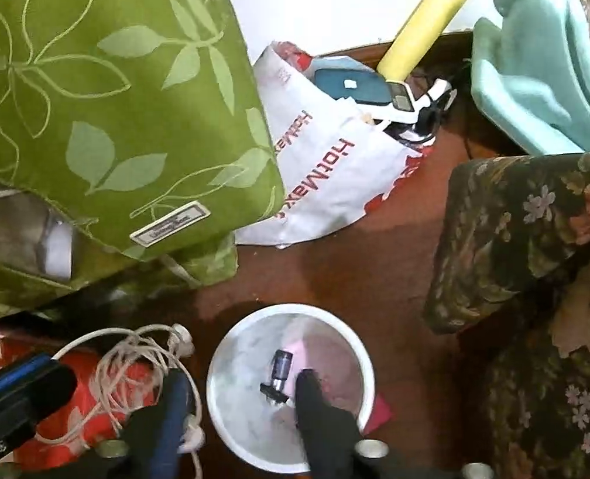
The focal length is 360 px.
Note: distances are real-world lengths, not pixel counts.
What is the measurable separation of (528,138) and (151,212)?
0.605m

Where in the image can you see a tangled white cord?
[130, 374]

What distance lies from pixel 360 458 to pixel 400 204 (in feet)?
1.912

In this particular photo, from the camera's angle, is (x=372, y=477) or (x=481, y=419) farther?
(x=481, y=419)

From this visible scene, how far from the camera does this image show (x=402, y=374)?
516mm

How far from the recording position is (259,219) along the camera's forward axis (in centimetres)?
28.0

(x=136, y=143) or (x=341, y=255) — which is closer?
(x=136, y=143)

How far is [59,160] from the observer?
0.163 meters

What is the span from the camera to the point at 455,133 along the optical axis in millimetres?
642

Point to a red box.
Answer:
[95,432]

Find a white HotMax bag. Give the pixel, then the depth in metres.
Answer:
(323, 181), 0.514 metres

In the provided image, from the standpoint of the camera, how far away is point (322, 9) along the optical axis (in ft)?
1.890

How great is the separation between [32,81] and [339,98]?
531 mm

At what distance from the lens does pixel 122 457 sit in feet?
0.207

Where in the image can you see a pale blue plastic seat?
(558, 81)

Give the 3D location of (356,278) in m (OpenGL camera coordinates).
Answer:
(0.101, -0.062, -0.587)

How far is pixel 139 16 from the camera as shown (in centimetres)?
12.5

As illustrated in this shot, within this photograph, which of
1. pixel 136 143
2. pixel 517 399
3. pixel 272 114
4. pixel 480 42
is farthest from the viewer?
pixel 480 42

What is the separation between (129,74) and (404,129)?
0.560 metres

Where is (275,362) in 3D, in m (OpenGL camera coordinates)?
(-0.027, -0.186, -0.526)

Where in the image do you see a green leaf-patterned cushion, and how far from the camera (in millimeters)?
(60, 81), 126 millimeters

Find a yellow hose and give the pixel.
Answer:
[435, 5]

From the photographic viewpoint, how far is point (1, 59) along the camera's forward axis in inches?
3.93
